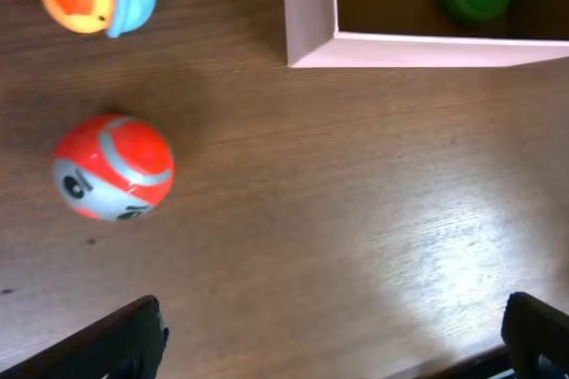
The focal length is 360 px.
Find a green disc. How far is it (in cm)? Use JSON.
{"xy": [473, 6], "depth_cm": 25.3}
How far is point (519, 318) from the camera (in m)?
0.09
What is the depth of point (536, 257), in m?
0.35
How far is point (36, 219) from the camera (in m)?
0.22
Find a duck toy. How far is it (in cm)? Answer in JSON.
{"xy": [90, 10], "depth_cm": 17.8}
